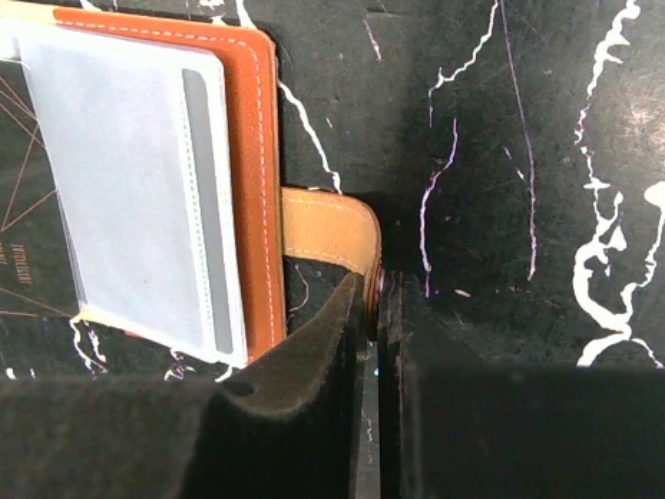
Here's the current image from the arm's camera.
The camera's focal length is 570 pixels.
I'd like the distance from the camera to the dark VIP card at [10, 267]. Answer in mm. Just the number.
Answer:
177
Looking at this frame, should the TCP go left to align with the dark VIP card? Answer yes or no.
Answer:
Yes.
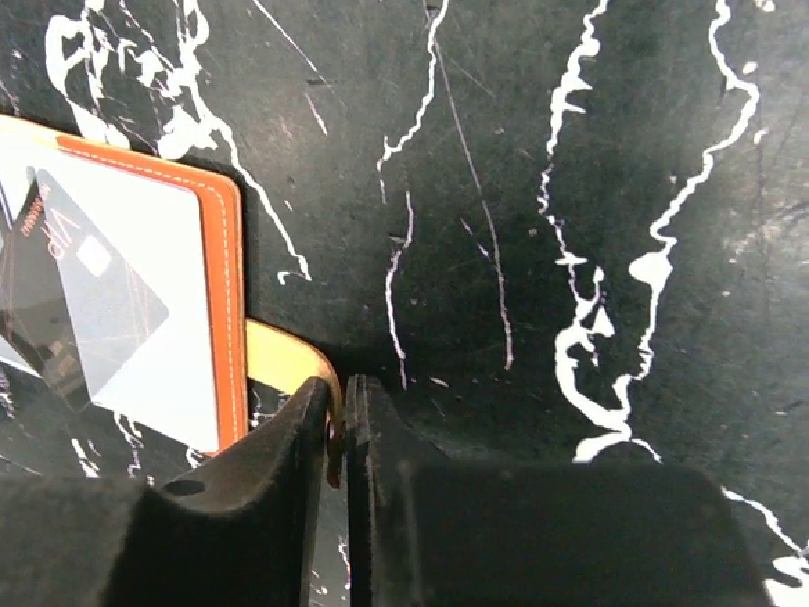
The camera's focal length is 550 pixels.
I'd like the distance from the camera to the dark VIP card at [63, 297]. Answer in mm. Just the number.
Answer:
179
Looking at this frame, should the TCP go left to align with the dark VIP card at [63, 297]? Answer yes or no.
Answer:
Yes.
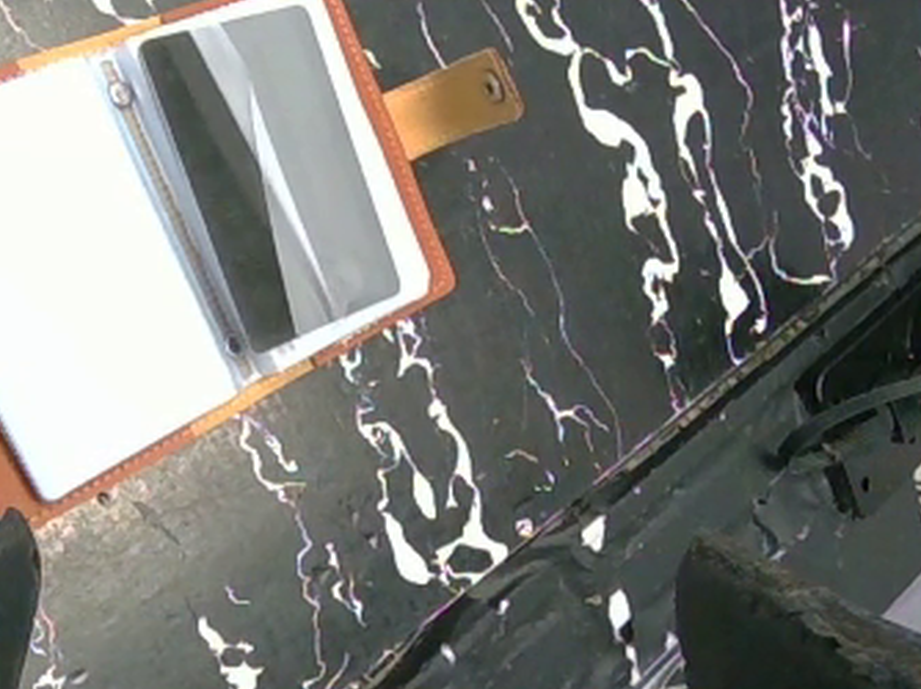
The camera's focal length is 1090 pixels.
I'd like the distance from the camera to the card holder at [467, 97]. Answer in mm. Just the number.
Answer:
317
Looking at this frame, should the TCP go left to align with the card holder at [467, 97]? Answer yes or no.
Answer:
No.
